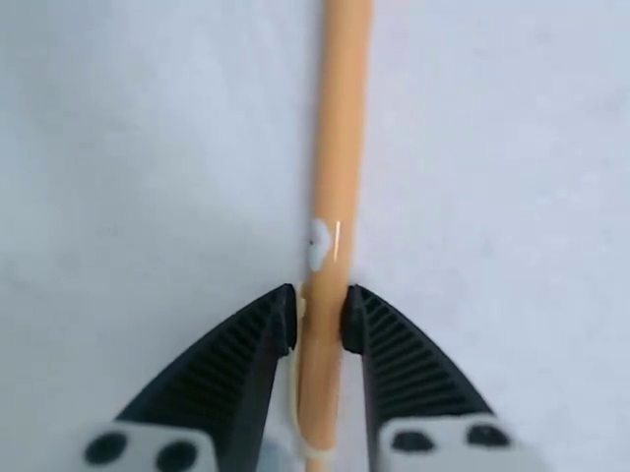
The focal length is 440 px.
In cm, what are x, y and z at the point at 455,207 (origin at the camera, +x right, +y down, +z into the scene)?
(4.6, -1.0, 15.6)

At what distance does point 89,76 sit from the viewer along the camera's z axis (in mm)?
143

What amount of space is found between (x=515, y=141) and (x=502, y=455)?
108mm

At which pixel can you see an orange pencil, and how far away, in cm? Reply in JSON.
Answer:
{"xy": [333, 147], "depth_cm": 14.3}

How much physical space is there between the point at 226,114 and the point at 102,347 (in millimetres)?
95

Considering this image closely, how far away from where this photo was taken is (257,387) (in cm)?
10.5

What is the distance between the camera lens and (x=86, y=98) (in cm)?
14.5

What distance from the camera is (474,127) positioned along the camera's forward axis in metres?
0.151

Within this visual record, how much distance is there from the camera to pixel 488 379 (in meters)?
0.168

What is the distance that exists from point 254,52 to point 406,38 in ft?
0.162

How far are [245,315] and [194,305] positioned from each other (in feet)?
0.146

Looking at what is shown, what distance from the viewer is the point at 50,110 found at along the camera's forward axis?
0.146 meters

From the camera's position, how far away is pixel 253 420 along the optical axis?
102mm

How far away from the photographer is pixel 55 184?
151 mm

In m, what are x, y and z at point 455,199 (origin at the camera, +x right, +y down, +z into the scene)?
(0.046, -0.013, 0.156)
